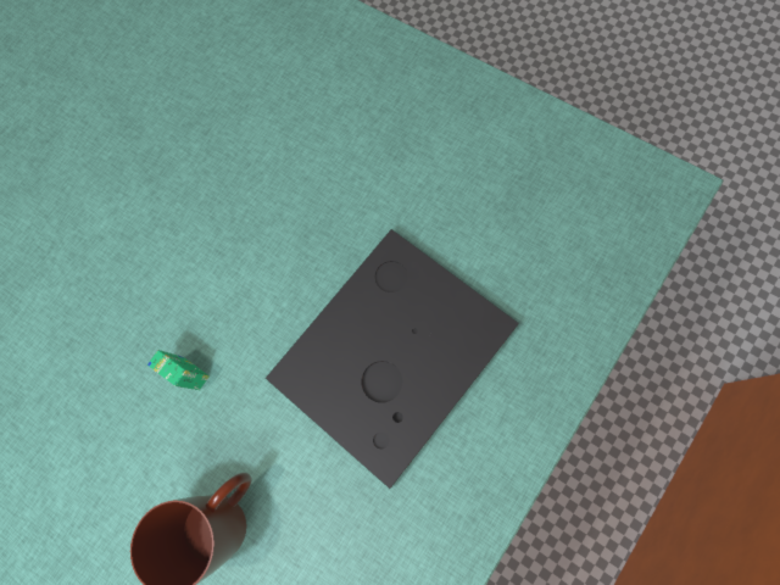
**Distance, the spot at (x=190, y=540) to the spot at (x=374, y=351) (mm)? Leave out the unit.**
262

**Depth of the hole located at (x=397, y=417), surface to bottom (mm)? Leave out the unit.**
8

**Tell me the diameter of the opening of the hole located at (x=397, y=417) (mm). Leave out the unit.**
11

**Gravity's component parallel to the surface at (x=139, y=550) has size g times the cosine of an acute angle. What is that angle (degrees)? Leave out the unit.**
1

